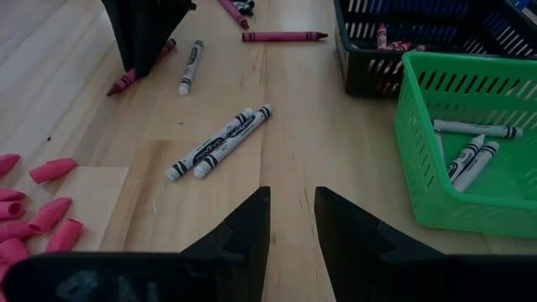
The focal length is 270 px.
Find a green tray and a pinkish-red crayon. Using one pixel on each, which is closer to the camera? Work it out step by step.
Green tray: at (465, 88), depth ≈ 19.2 cm
Pinkish-red crayon: at (271, 36), depth ≈ 28.7 cm
Comparison: 19.2 < 28.7
Answer: green tray
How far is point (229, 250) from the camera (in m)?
0.06
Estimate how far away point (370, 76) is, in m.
0.21
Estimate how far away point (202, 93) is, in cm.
23.9
